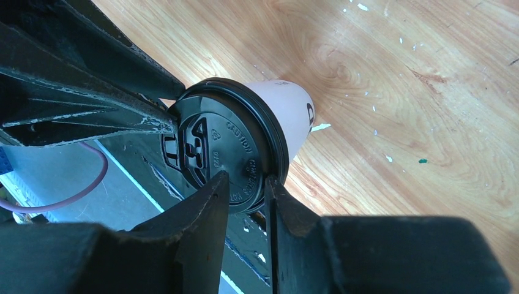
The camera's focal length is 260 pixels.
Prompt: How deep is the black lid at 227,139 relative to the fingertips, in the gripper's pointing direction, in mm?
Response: roughly 15 mm

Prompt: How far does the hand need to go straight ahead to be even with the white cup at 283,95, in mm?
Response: roughly 65 mm

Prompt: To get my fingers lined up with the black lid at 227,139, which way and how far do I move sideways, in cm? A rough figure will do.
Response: left 1 cm

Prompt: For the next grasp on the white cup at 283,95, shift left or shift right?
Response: right

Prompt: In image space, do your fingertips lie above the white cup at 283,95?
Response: no

